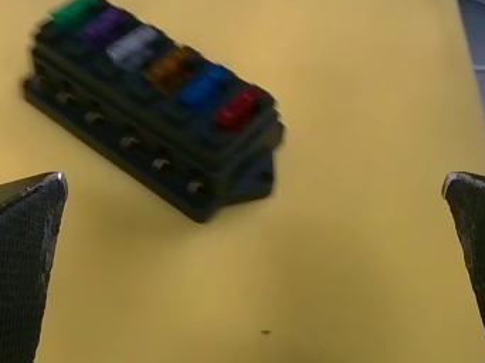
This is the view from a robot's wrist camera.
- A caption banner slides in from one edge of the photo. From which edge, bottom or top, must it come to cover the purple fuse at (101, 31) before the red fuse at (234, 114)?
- top
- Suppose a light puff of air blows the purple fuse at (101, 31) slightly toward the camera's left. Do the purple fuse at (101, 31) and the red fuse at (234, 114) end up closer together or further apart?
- further apart
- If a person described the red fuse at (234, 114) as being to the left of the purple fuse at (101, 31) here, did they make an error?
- yes
